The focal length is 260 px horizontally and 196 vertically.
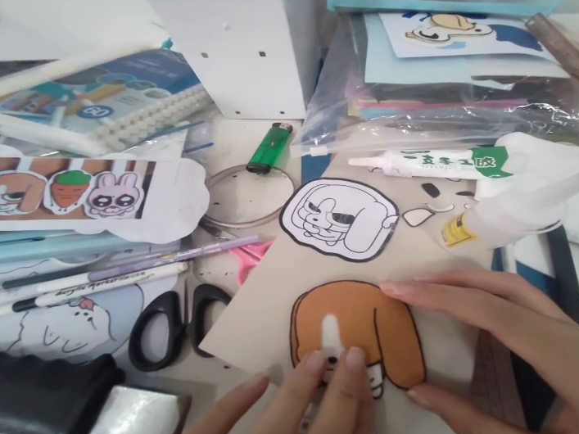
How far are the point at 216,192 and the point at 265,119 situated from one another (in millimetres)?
120

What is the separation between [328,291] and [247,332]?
5.2 cm

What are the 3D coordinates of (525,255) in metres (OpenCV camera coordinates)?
(0.168, 0.037, 0.172)

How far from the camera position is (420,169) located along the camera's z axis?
0.172 meters

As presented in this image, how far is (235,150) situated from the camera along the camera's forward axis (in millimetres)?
259

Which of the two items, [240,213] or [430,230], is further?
[240,213]

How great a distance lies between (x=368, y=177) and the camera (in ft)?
0.639

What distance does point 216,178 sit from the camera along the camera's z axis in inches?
9.64

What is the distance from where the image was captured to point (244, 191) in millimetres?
235

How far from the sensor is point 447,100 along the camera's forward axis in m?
0.156

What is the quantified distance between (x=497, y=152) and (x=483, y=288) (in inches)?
5.23

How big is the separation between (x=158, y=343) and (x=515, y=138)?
1.032 ft

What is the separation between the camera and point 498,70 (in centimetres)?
15.9

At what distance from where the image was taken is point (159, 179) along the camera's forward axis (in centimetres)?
20.3

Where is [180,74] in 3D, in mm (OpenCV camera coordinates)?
(-112, -196, 261)

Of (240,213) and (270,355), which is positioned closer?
(270,355)

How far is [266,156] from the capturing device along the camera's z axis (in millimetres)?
231

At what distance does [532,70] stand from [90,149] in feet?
1.122

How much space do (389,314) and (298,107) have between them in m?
0.253

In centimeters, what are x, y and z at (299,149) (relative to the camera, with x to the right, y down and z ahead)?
(0.7, -6.4, 17.7)
